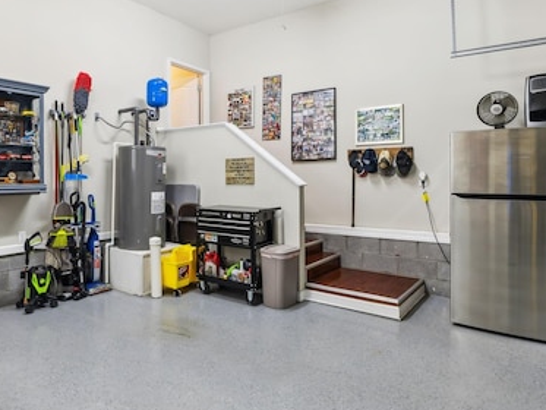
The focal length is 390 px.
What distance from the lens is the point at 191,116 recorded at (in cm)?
667

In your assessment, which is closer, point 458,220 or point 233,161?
point 458,220

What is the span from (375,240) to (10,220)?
14.2 feet

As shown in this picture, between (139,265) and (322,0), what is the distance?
4316 mm

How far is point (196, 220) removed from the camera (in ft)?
15.7

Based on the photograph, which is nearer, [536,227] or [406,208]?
[536,227]

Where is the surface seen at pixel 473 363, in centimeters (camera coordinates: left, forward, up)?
(-145, 317, -116)

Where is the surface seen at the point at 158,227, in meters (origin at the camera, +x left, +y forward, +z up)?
(1.45, 4.76, -0.28)

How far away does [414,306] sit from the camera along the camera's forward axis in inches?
174

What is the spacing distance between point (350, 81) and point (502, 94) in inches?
74.0

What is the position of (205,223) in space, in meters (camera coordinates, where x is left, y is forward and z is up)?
(0.82, 4.58, -0.21)

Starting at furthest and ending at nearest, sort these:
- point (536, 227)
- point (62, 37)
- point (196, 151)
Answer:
point (196, 151) → point (62, 37) → point (536, 227)

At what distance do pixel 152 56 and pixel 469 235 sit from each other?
462cm

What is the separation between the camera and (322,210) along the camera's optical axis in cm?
561

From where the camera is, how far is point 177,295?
4.52 metres

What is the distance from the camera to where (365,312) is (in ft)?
13.7

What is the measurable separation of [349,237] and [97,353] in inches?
137

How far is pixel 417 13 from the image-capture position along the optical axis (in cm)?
485

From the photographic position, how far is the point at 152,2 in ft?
17.1

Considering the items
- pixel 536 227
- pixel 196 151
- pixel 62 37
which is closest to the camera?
pixel 536 227

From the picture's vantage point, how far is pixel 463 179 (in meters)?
3.83

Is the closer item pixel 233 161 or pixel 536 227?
pixel 536 227

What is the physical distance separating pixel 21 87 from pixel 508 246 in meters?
4.85
